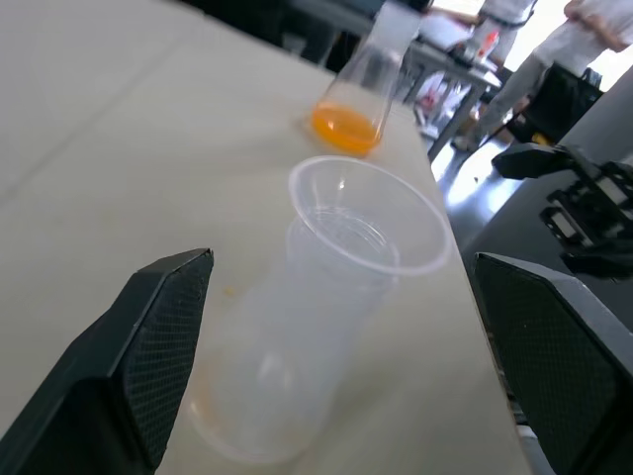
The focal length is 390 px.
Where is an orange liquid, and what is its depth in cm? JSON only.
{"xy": [343, 128], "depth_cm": 44.1}
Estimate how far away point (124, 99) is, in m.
0.37
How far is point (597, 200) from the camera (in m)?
0.25
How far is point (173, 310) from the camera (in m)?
0.07
